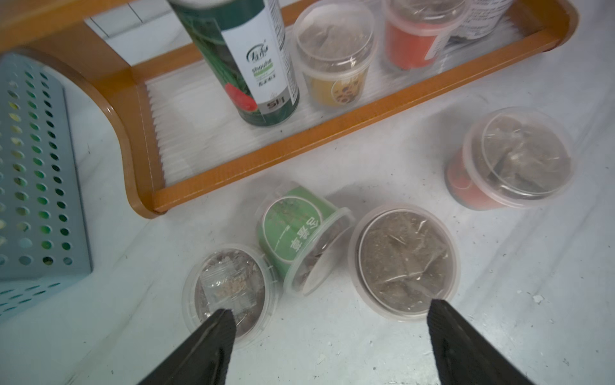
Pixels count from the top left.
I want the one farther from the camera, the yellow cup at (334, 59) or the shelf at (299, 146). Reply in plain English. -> Looks like the shelf.
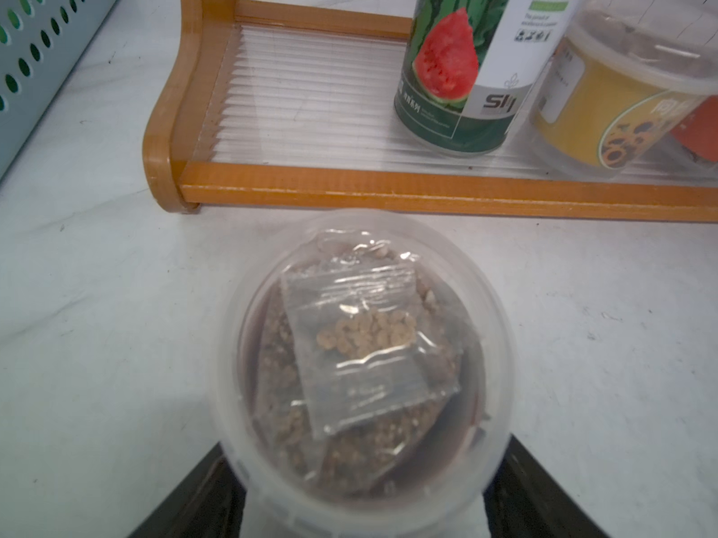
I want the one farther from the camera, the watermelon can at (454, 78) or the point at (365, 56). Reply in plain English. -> Looks like the point at (365, 56).
